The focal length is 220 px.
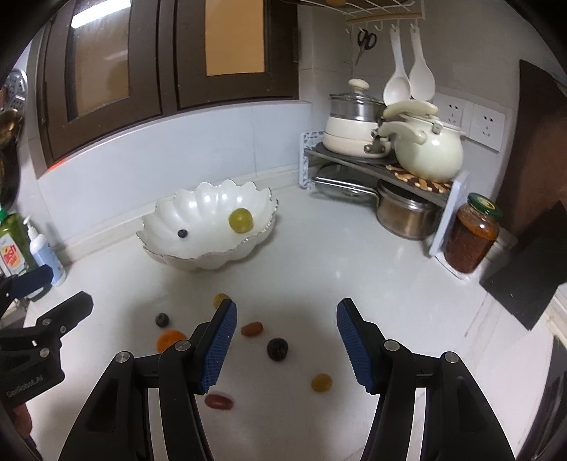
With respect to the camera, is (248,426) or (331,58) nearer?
(248,426)

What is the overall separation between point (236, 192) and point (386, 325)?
0.42m

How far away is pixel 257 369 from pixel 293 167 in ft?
1.80

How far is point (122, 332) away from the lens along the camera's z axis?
0.25m

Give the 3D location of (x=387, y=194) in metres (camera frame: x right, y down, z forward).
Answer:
(0.207, -0.100, 0.406)

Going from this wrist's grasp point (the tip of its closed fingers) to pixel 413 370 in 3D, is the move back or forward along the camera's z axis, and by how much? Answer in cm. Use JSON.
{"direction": "back", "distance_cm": 7.2}

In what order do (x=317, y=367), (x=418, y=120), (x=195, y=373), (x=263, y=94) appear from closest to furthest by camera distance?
(x=195, y=373) → (x=317, y=367) → (x=418, y=120) → (x=263, y=94)

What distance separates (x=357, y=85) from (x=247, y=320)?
0.53m

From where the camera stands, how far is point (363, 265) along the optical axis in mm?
372

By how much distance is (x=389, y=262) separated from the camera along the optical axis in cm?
37.6

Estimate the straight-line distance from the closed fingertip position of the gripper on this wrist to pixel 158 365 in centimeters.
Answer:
8.5

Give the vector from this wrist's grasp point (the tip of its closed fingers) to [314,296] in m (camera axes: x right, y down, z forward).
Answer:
(0.041, 0.042, 0.193)

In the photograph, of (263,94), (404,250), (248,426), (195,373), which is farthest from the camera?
(263,94)

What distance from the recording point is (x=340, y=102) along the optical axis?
40.7cm

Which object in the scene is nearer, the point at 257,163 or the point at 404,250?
the point at 404,250

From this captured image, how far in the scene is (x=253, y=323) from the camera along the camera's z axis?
0.27 m

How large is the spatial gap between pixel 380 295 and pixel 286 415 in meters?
0.23

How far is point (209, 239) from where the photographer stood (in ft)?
1.40

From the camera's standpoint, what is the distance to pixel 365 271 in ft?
1.19

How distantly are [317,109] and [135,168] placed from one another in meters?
0.52

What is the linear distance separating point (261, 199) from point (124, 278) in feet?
1.10

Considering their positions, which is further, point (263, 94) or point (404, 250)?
point (263, 94)

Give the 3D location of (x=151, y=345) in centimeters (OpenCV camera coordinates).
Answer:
(-19.3, 14.4, 24.3)

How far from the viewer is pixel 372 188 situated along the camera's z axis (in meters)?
0.48

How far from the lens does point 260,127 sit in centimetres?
50.7

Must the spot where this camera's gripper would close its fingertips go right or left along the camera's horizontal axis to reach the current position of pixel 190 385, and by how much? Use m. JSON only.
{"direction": "left", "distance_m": 0.034}

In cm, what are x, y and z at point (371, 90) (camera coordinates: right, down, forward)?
(21.0, -37.6, 41.1)
